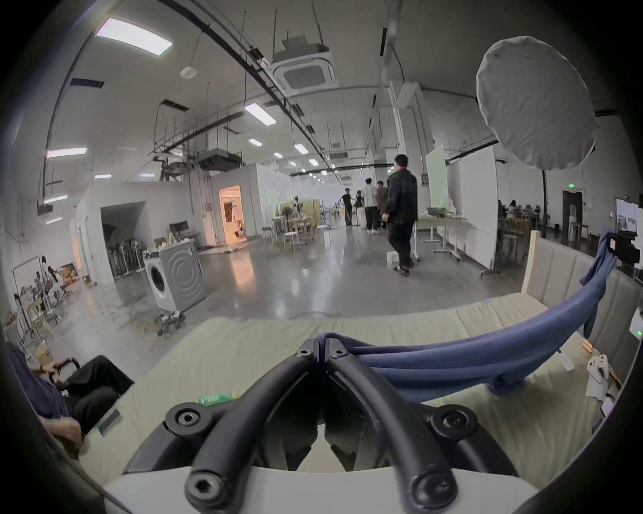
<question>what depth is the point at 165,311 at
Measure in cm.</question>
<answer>191.2cm</answer>
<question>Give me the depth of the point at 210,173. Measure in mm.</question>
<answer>6603mm</answer>
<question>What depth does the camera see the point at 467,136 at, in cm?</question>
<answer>484.2cm</answer>
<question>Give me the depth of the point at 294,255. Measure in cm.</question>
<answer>439.1cm</answer>
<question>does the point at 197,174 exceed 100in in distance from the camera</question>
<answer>Yep</answer>
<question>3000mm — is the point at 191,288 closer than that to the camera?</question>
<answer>Yep</answer>
